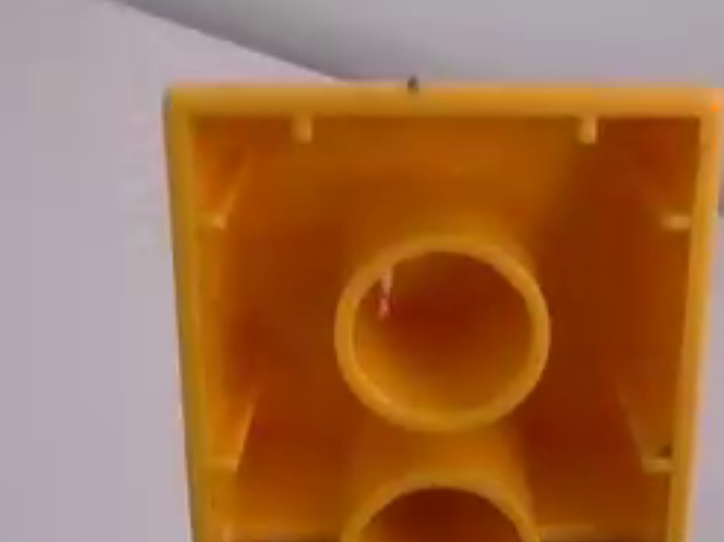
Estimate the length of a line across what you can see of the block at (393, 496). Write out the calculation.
Real size: about 3.1 cm
Edge pixels: (191, 496), (690, 496)
Size in pixels = 690 - 191 = 499 px
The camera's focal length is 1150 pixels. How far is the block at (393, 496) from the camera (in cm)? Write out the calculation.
Depth = focal length * real size / size in pixels = 1150 * 3.1 / 499 = 7.1 cm
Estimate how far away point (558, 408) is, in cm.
7.9
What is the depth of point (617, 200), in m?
0.074
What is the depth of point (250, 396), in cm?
7.8
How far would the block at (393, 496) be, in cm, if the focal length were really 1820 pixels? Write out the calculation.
Depth = focal length * real size / size in pixels = 1820 * 3.1 / 499 = 11.3 cm
